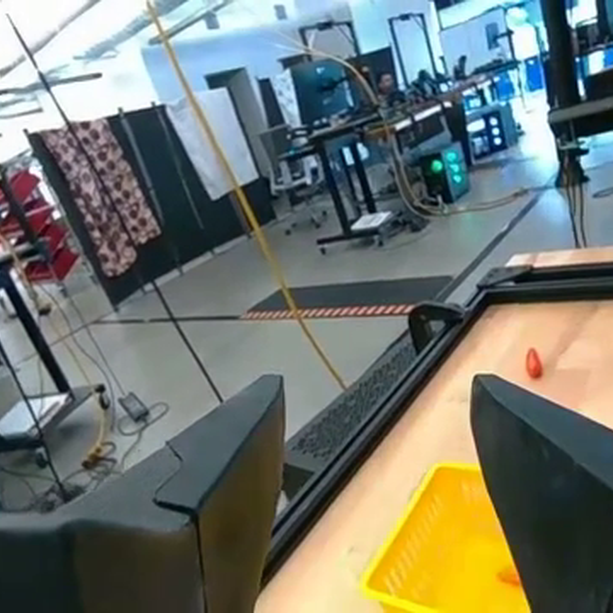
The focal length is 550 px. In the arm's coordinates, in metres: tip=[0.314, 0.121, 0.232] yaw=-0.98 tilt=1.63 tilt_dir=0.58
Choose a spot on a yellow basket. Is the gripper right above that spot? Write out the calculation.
Yellow basket: pixel (436, 572)
Going straight down, the gripper lands: below the image
Gap right in the image ≈ -0.011 m
Gap up in the image ≈ 0.186 m
Image right, in the arm's axes = (cos(yaw), sin(yaw)) = (cos(-0.98), sin(-0.98)) = (0.557, -0.830)
Image up, in the arm's axes = (-sin(yaw), cos(yaw)) = (0.830, 0.557)
Move = gap right · image right + gap up · image up = -0.011 · (0.557, -0.830) + 0.186 · (0.830, 0.557) = (0.148, 0.113) m
New position = tip + move = (0.314, 0.121) + (0.148, 0.113) = (0.462, 0.234) m
Length of the move = √(0.148² + 0.113²) = 0.186 m
Lined up (within 0.02 m)? 0.186 ≥ 0.02, so no
